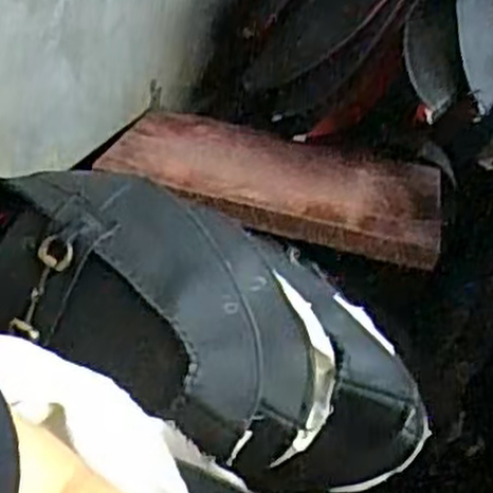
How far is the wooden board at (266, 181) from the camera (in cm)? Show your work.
Edge pixels: (103, 152), (442, 226)
Real size ≈ 30.0 cm
Apparent size = √((442 - 103)² + (226 - 152)²) = 347 px
Focal length ≈ 840 px
Distance = focal length × real size / apparent size = 840 × 30.0 / 347 = 72.6 cm
